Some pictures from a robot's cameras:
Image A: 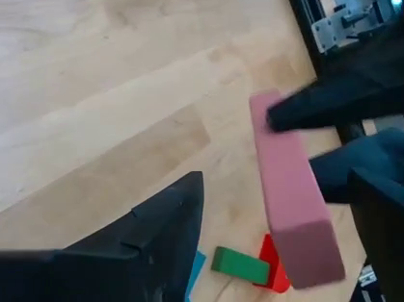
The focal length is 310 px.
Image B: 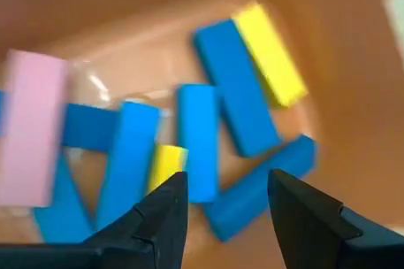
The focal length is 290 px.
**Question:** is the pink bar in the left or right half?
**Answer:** left

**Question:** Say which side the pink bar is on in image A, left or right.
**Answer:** right

